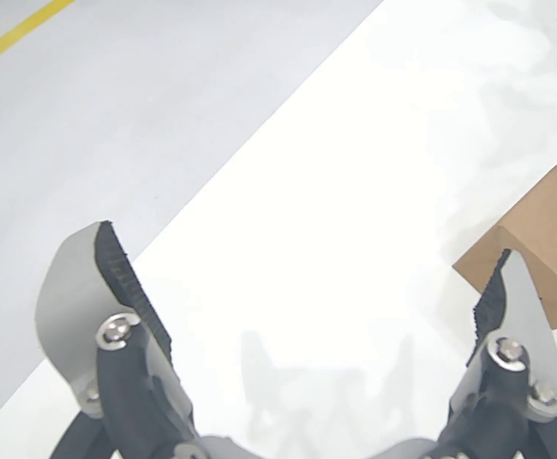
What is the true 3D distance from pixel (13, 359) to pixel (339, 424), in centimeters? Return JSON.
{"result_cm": 96.9}
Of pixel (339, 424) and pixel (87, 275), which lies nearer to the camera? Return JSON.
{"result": "pixel (87, 275)"}
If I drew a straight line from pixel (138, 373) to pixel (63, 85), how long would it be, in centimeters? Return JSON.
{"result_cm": 155.3}
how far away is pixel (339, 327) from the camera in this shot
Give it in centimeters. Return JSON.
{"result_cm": 27.4}
